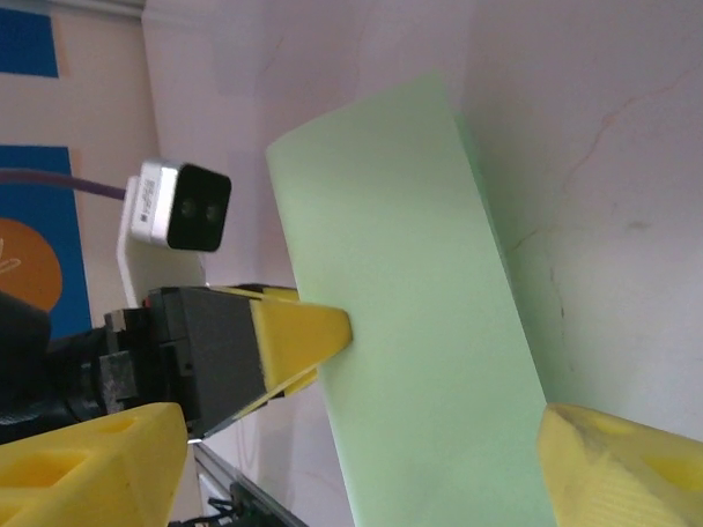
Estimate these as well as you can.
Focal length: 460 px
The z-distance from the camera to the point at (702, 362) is 14.6 centimeters.
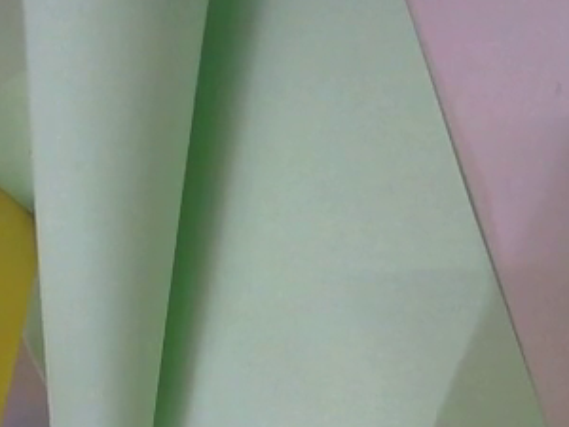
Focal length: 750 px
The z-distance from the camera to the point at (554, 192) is 6.4 centimeters.
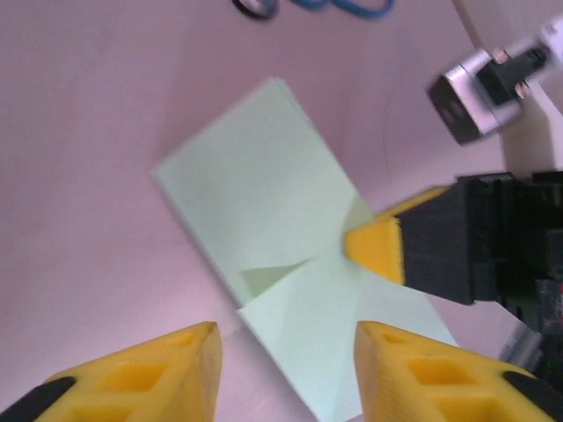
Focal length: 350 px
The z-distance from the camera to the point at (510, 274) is 16.1 centimeters.
